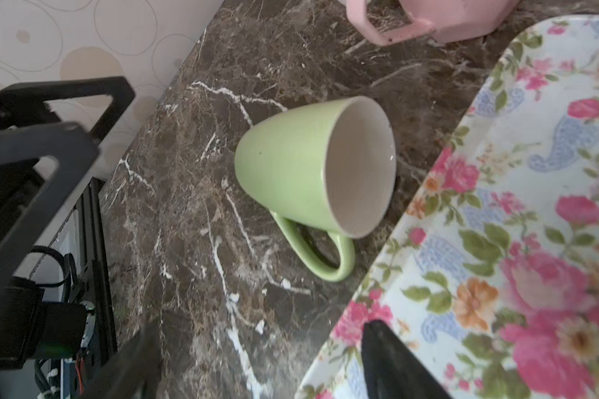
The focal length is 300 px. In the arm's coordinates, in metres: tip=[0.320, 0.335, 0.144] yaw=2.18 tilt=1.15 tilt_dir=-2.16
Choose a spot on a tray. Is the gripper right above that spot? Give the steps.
Tray: at (530, 281)
Spot straight below the gripper: (399, 352)
Error right in the picture ≈ 0.072 m
Error up in the picture ≈ 0.029 m
Picture right, in the arm's axes = (cos(yaw), sin(yaw)) = (cos(2.18), sin(2.18)) = (-0.572, 0.820)
Picture up, in the arm's axes = (-sin(yaw), cos(yaw)) = (-0.820, -0.572)
Move = error right × picture right + error up × picture up = 0.072 × (-0.572, 0.820) + 0.029 × (-0.820, -0.572) = (-0.065, 0.042) m
New position = tip + move = (0.320, 0.335) + (-0.065, 0.042) = (0.255, 0.377) m
Length of the move = √((-0.065)² + 0.042²) = 0.077 m
Lined up (within 0.02 m)? 0.077 ≥ 0.02, so no
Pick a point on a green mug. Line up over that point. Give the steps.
Green mug: at (315, 158)
Spot straight below the gripper: (399, 352)
Error right in the picture ≈ 0.002 m
Error up in the picture ≈ 0.084 m
Picture right, in the arm's axes = (cos(yaw), sin(yaw)) = (cos(2.18), sin(2.18)) = (-0.572, 0.820)
Picture up, in the arm's axes = (-sin(yaw), cos(yaw)) = (-0.820, -0.572)
Move = error right × picture right + error up × picture up = 0.002 × (-0.572, 0.820) + 0.084 × (-0.820, -0.572) = (-0.070, -0.046) m
New position = tip + move = (0.320, 0.335) + (-0.070, -0.046) = (0.250, 0.289) m
Length of the move = √((-0.070)² + (-0.046)²) = 0.084 m
Lined up before the move (within 0.02 m)? 0.084 ≥ 0.02, so no
